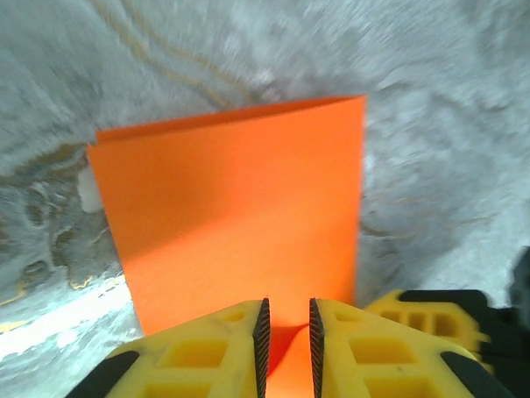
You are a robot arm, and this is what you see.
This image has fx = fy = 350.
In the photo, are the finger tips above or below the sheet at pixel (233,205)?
Below
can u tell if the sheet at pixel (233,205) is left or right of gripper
Left
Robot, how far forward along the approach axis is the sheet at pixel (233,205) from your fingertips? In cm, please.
3.5 cm
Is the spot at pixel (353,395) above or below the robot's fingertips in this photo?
Below
